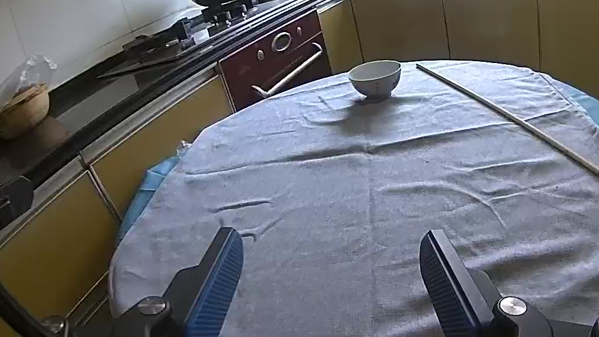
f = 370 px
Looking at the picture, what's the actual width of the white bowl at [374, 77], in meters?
Looks like 0.10 meters.
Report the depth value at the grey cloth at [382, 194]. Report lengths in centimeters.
Maybe 49 centimeters.
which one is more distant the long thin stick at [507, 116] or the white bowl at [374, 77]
The white bowl sits farther back.
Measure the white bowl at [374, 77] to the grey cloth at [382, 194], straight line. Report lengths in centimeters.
About 36 centimeters.
